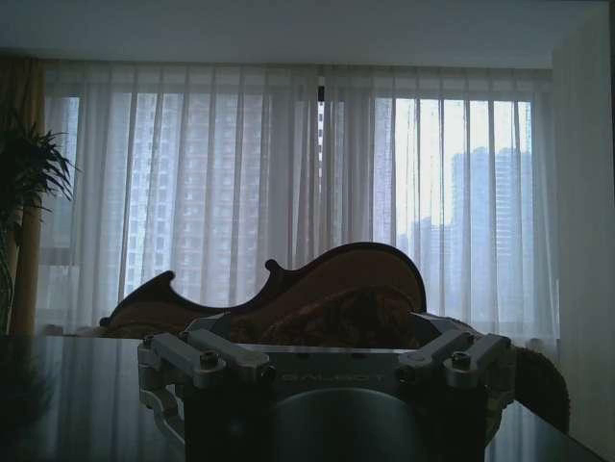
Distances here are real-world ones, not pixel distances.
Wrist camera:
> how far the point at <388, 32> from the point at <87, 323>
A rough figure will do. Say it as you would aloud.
Two hundred sixty-two centimetres.
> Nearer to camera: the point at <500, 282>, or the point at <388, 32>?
The point at <388, 32>.
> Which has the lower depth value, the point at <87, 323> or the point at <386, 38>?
The point at <386, 38>.
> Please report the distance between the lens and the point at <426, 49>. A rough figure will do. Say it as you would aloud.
Two hundred twenty-six centimetres.
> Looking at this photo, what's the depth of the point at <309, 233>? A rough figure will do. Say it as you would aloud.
Two hundred fifty-nine centimetres.
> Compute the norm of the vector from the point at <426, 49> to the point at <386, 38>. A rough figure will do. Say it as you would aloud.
Twenty-nine centimetres.
